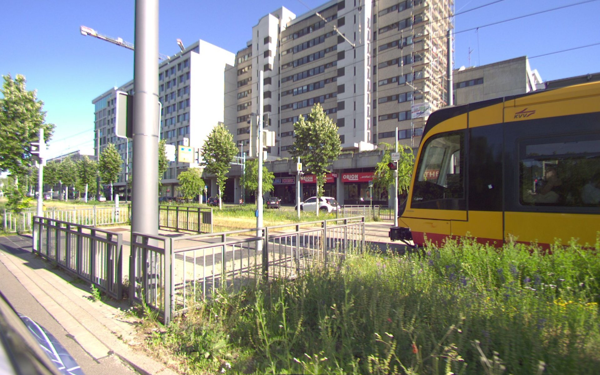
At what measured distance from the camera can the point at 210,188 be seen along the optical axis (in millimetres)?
68209

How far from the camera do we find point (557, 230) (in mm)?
5164

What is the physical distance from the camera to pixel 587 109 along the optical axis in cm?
499

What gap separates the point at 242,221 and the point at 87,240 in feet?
27.3

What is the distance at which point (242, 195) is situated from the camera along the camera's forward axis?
44.8 m

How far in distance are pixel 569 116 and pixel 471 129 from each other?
1.45m

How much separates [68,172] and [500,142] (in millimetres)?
60561

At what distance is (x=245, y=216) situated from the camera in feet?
66.4

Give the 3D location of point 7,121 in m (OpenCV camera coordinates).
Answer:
(-14.37, -3.14, 15.58)

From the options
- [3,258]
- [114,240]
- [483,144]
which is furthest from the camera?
[114,240]

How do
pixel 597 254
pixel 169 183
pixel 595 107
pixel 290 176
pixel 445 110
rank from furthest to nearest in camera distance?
pixel 169 183 → pixel 290 176 → pixel 445 110 → pixel 595 107 → pixel 597 254

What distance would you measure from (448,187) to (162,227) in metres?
11.5

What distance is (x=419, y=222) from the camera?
21.9 ft

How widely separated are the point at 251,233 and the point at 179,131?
2463 inches

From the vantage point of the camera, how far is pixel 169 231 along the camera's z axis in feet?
40.7

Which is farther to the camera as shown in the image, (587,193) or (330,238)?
(330,238)

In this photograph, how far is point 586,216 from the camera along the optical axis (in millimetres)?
4921

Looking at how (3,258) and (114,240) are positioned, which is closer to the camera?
(3,258)

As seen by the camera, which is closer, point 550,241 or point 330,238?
point 550,241

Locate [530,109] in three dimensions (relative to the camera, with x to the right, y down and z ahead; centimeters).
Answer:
(413, -131, 548)

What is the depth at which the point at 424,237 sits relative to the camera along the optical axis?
21.7ft

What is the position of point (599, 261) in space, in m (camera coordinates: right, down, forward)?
(4.05, 0.97, 4.15)

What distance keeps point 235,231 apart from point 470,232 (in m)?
9.00
